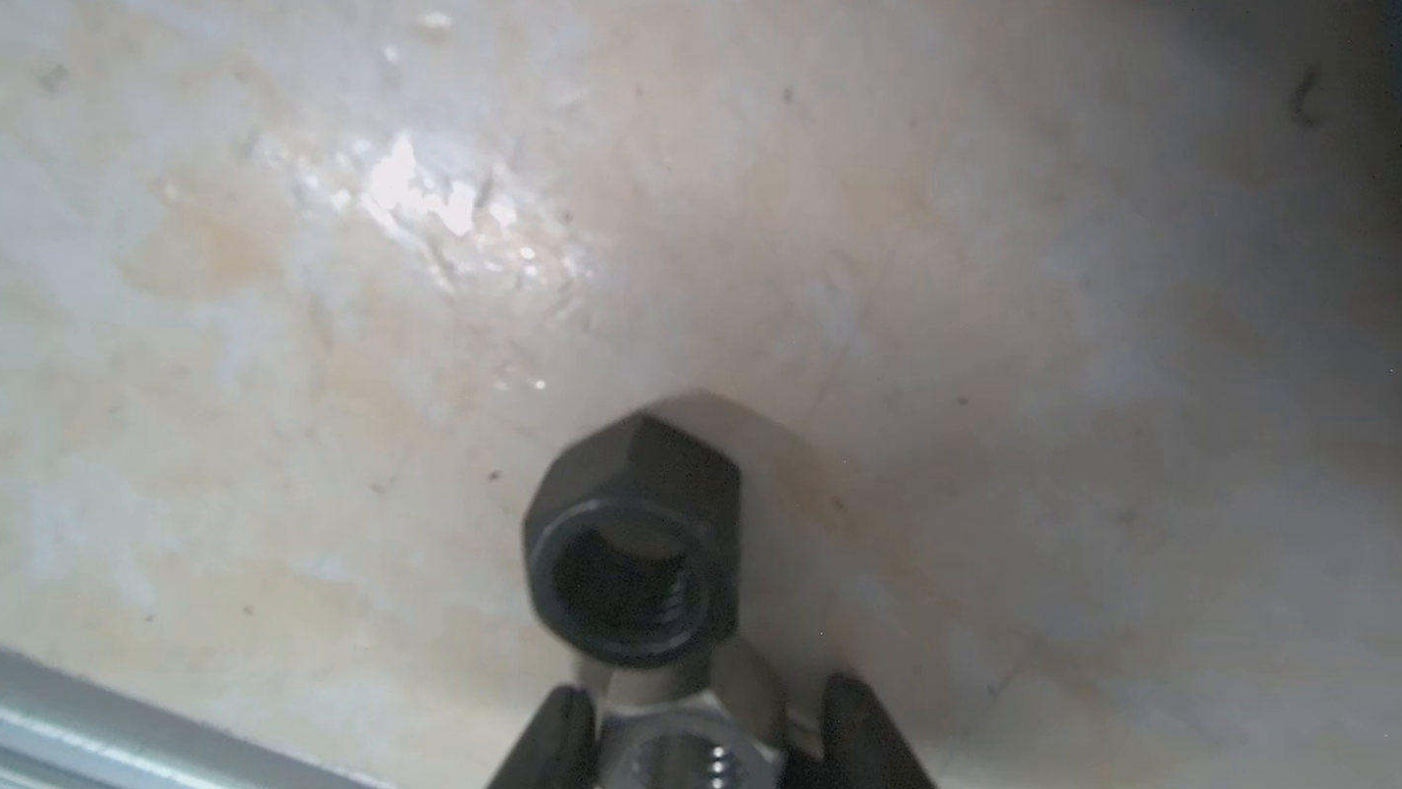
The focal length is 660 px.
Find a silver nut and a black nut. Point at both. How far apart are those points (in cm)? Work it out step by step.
Silver nut: at (695, 755), depth ≈ 9.1 cm
Black nut: at (661, 599), depth ≈ 7.9 cm
Difference across the image ≈ 2.5 cm
Depth difference = 9.1 - 7.9 = 1.2 cm
Total distance = sqrt(difference across the image^2 + depth difference^2) = sqrt(2.5^2 + 1.2^2) = 2.8 cm
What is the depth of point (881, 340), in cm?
7.3
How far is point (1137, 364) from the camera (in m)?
0.07
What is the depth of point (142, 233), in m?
0.07
